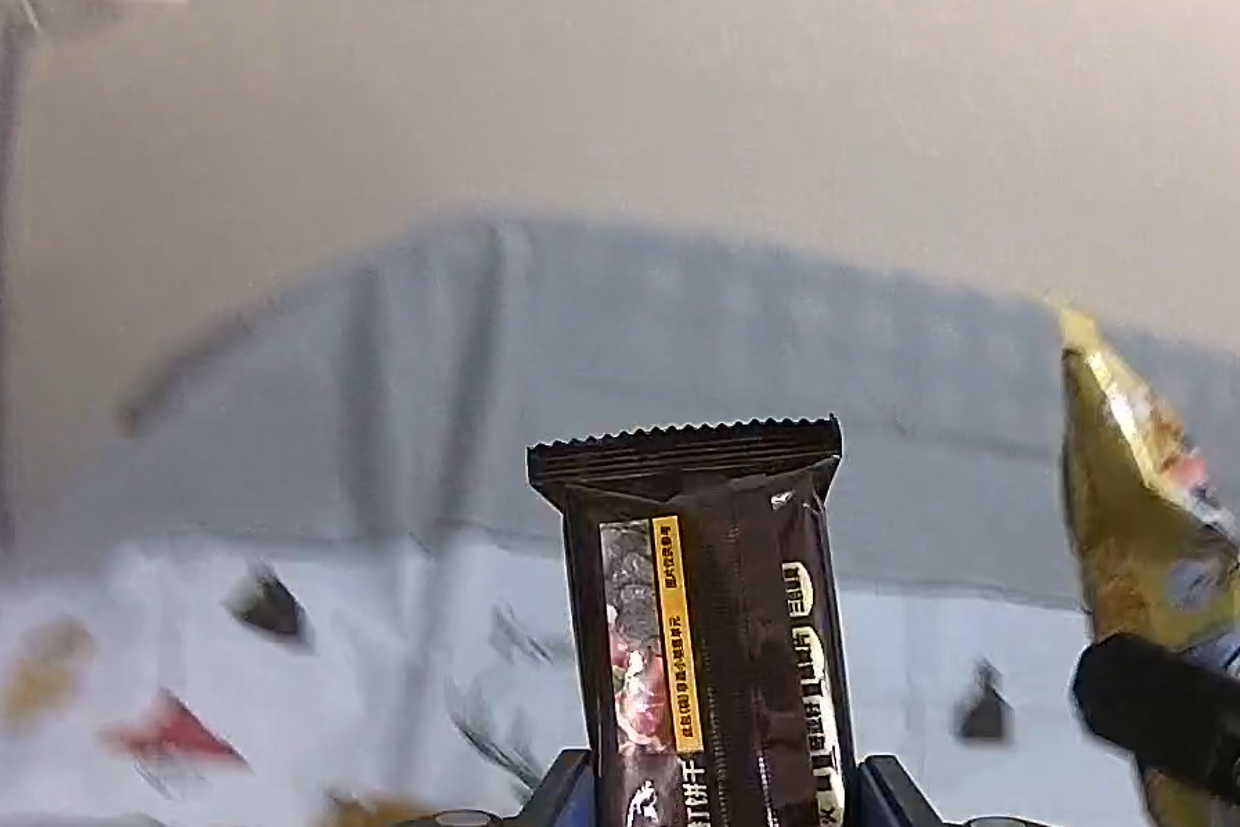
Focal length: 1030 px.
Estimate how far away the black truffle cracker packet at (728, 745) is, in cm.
14.6
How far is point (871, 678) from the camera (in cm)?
79.1
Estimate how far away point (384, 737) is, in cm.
66.6
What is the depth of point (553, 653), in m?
0.73
